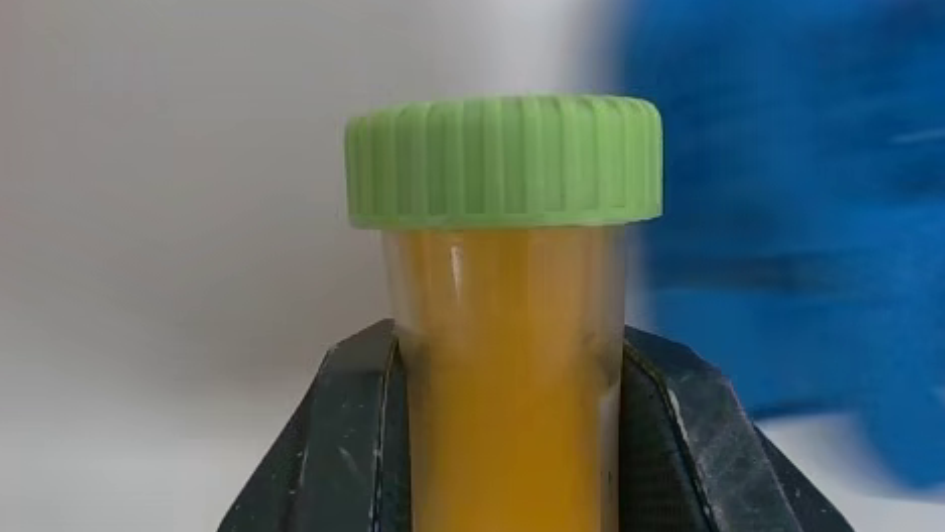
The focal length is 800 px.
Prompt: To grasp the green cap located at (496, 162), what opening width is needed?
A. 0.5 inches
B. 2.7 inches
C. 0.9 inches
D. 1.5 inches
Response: A.

